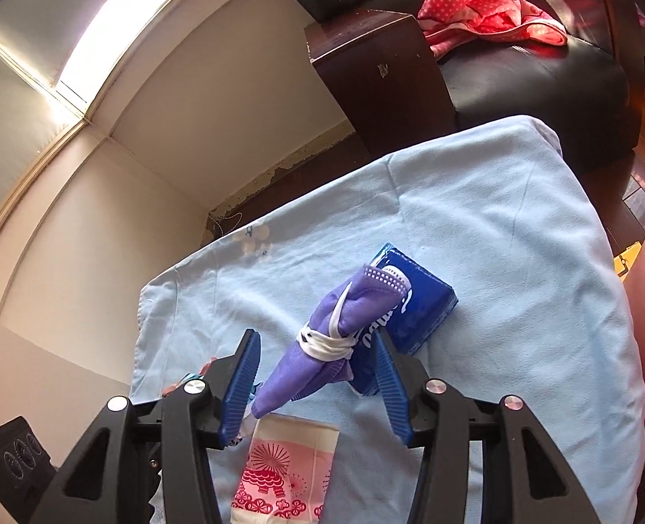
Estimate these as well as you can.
How far does the purple cloth at (361, 303) lie from the point of view of this shot?
[1] 12.0 cm [2] 8.0 cm [3] 18.0 cm
[1] 12.0 cm
Determine whether the spot at (173, 284) or the spot at (94, 155) is closer to the camera.
[1] the spot at (173, 284) [2] the spot at (94, 155)
[1] the spot at (173, 284)
What is the Euclidean distance between the spot at (412, 55) and the purple cloth at (361, 303)?
[1] 57.3 cm [2] 40.5 cm [3] 28.6 cm
[2] 40.5 cm
Depth estimate for the spot at (245, 63), please.
[1] 143.8 cm [2] 82.3 cm
[2] 82.3 cm
What's the camera depth reading for the spot at (412, 55)?
[1] 31.7 cm [2] 95.2 cm [3] 66.0 cm [4] 45.7 cm
[1] 31.7 cm
How far into the scene is the spot at (159, 70), counting from the camera?
[1] 74.3 cm [2] 159.8 cm [3] 343.6 cm
[1] 74.3 cm
Measure the straight-line distance from the spot at (373, 272) to the spot at (159, 70).
[1] 67.8 cm [2] 118.1 cm
[2] 118.1 cm
